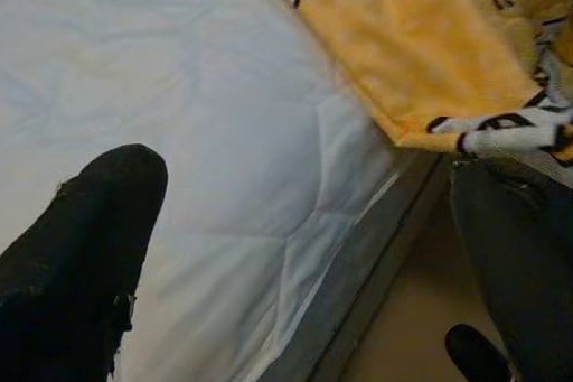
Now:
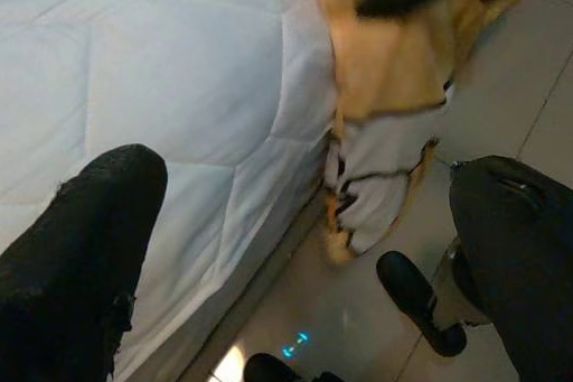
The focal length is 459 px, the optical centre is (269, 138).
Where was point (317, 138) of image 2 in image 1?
[361, 212]
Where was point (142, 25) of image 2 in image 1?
[202, 125]
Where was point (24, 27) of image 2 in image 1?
[110, 135]
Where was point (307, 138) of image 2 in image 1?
[351, 211]
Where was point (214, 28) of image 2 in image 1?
[259, 122]
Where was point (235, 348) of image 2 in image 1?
out of view
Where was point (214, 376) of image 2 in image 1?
out of view
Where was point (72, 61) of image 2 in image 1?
hidden
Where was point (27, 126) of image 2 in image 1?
hidden
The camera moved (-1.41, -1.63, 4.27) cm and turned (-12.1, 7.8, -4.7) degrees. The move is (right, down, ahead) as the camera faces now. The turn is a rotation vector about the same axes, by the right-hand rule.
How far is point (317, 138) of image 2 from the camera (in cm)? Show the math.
Match in image 1: (361, 212)
Lens distortion: small
Corrected for the turn = (361, 212) rotated by (12.1, -7.8, 4.7) degrees = (294, 118)
Parallax in x = 294 - 317 = -23 px
Pixels from centre = 294 - 269 = 25 px
Depth = (focal length × move right - pixels from centre × move ahead) / parallax = (459 × (-1.41) - 25 × 4.27) / (-23) = (-647.19 - 106.75) / (-23) = -753.94 / (-23) = 32.8 cm
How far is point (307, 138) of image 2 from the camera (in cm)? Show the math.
Match in image 1: (351, 211)
Lens distortion: small
Corrected for the turn = (351, 211) rotated by (12.1, -7.8, 4.7) degrees = (285, 117)
Parallax in x = 285 - 307 = -22 px
Pixels from centre = 285 - 269 = 16 px
Depth = (focal length × move right - pixels from centre × move ahead) / parallax = (459 × (-1.41) - 16 × 4.27) / (-22) = (-647.19 - 68.32) / (-22) = -715.51 / (-22) = 32.5 cm
